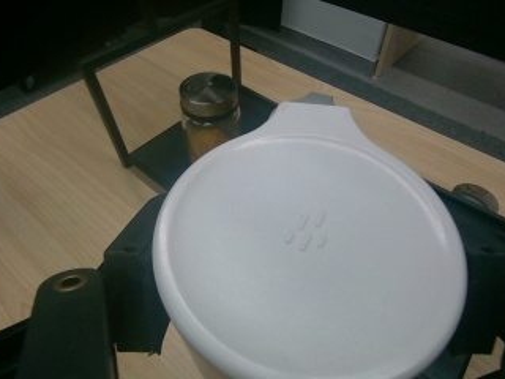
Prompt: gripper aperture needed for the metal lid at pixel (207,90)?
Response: The estimated width of the metal lid at pixel (207,90) is 5 centimetres.

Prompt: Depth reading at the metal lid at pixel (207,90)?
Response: The distance from the camera to the metal lid at pixel (207,90) is 33 centimetres.

